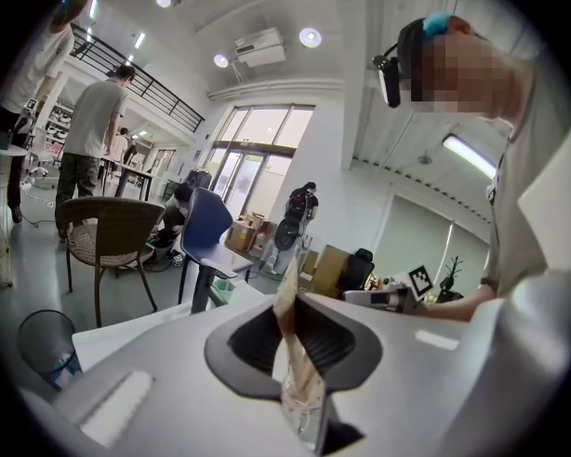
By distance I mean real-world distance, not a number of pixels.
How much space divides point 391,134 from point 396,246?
6.924ft

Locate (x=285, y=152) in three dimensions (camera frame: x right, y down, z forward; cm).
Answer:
(-1.4, -201.3, 342.5)

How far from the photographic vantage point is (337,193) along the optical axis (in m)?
2.84

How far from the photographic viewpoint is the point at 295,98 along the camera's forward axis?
340.1 centimetres

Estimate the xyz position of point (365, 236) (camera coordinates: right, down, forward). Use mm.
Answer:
(1603, 171, 2609)

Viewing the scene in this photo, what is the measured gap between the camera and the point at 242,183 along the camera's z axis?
3892 millimetres

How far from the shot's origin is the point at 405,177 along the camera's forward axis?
92.96 inches

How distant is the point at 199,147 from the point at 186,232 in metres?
5.23

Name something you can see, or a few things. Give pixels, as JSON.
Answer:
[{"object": "cup", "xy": [305, 415]}]

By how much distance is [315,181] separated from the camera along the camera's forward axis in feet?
9.81

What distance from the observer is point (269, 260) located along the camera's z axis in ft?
6.87

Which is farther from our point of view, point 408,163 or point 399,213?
point 399,213

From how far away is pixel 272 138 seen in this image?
3.67 m

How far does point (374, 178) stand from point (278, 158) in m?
2.42

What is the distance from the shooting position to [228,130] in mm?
4321

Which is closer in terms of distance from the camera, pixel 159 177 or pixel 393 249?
pixel 393 249

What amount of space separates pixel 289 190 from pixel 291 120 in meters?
2.36

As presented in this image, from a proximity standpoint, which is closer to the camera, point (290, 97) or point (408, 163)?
point (408, 163)
